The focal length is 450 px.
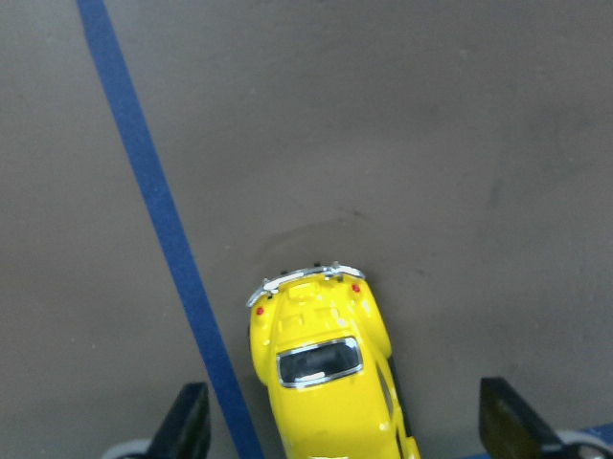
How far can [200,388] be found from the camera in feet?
0.46

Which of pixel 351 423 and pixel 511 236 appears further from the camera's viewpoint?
pixel 511 236

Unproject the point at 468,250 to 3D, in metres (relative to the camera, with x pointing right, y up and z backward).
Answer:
(0.058, -0.007, -0.160)

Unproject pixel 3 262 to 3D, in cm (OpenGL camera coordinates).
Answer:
(-11.5, -1.2, -16.7)

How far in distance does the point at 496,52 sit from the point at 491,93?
0.01 metres

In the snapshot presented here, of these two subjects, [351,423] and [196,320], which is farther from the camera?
[196,320]

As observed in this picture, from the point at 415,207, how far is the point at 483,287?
1.56 inches

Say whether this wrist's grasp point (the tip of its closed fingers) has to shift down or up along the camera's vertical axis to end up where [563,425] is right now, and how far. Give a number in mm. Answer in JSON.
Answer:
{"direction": "down", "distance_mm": 20}

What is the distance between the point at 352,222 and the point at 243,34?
7.3cm

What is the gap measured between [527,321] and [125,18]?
17.7cm

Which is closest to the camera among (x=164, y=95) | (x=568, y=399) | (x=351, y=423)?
(x=351, y=423)

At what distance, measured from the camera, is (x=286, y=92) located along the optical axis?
15.0 centimetres

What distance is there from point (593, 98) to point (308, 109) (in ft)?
0.31

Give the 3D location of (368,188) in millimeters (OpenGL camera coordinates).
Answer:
(21, 14, -156)

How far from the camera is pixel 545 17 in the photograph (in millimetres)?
142

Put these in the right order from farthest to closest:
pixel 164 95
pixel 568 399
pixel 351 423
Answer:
pixel 568 399 → pixel 164 95 → pixel 351 423

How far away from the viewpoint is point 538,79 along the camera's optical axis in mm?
146

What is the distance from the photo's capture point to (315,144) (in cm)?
15.3

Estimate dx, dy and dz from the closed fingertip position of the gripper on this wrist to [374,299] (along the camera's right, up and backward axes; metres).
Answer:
(0.013, 0.031, -0.006)

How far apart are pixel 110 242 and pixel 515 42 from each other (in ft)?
0.51

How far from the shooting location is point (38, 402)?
0.18 metres

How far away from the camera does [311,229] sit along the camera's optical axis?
0.526 feet

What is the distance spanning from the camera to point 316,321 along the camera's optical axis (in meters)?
0.14

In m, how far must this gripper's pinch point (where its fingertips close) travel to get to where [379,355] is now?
0.03

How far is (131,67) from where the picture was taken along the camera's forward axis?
0.490 feet

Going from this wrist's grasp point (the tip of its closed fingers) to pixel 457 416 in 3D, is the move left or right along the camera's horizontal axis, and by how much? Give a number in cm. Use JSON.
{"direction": "right", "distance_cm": 4.7}

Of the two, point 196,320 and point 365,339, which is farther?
point 196,320
